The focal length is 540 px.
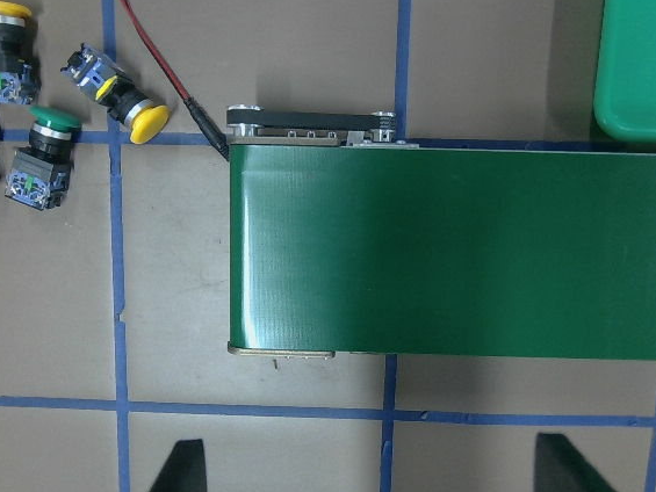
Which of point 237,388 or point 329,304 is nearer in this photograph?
point 329,304

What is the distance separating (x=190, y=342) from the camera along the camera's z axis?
47.2 centimetres

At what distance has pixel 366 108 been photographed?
17.38 inches

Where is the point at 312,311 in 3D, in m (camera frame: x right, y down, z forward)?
(-0.011, 0.048, 0.390)

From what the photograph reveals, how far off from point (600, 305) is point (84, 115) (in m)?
0.433

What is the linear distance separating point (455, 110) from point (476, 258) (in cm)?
13.1

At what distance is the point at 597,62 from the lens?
17.03 inches

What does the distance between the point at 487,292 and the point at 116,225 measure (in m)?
0.309

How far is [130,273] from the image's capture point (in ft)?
1.526

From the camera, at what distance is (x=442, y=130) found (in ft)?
1.452

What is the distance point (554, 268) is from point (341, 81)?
0.218 meters

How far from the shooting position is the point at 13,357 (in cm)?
47.7

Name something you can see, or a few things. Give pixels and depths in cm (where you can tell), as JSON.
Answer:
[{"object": "red wire", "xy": [152, 44]}, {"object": "yellow button", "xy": [123, 98], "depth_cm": 41.5}]

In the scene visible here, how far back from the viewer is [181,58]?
17.36 inches

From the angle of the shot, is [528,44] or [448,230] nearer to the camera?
[448,230]

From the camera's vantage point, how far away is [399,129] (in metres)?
0.443

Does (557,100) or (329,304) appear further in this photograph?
(557,100)

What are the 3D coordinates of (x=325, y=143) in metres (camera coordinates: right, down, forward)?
(-0.002, -0.072, 0.377)
